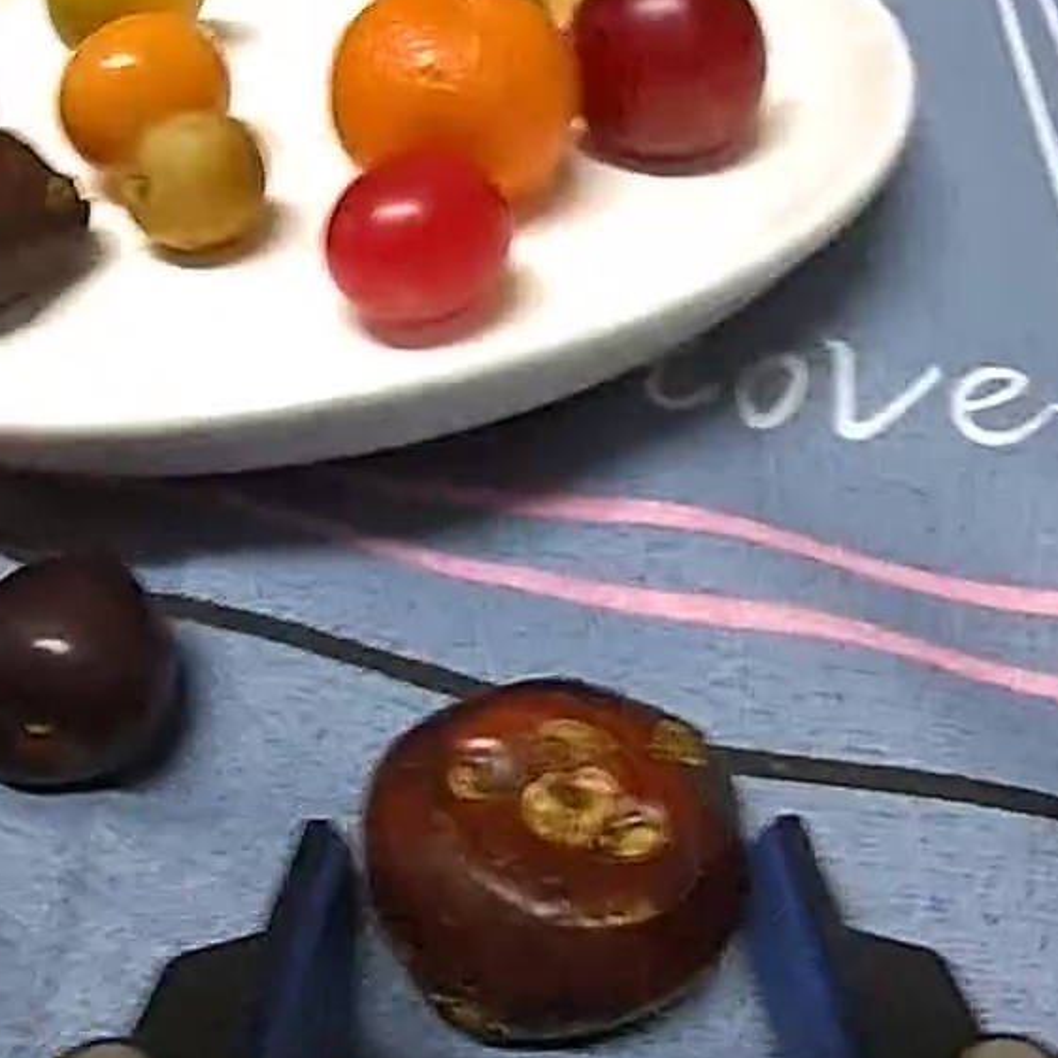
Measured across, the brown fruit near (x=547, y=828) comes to 0.039 m.
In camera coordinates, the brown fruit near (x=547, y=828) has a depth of 0.115 m.
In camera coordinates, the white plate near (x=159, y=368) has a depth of 0.183 m.
